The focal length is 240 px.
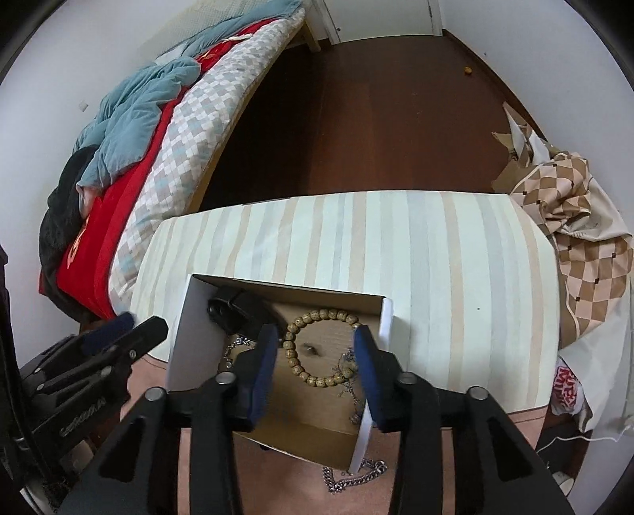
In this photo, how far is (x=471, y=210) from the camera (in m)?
0.204

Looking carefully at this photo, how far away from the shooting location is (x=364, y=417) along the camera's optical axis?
124mm

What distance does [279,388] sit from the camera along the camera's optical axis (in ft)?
0.701

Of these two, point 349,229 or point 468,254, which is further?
point 349,229

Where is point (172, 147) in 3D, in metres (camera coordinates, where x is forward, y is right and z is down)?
(0.441, -0.331, -0.280)

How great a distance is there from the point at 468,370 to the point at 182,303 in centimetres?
25.9

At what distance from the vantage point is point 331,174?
0.851 m

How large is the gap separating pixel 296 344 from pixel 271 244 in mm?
114

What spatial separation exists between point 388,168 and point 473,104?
0.625 m

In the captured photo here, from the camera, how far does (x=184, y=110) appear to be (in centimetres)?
48.8

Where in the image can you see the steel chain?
[353, 477]

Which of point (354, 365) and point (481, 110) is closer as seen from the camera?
point (354, 365)

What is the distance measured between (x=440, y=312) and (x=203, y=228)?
31.6 cm

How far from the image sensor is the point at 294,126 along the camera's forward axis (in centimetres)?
102.4

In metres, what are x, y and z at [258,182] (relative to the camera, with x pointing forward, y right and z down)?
(0.958, -0.241, -0.363)

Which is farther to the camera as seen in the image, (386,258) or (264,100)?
(264,100)

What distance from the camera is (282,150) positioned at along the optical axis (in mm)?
982

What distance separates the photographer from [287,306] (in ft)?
0.772

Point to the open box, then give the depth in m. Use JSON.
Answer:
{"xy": [180, 329], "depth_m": 0.194}
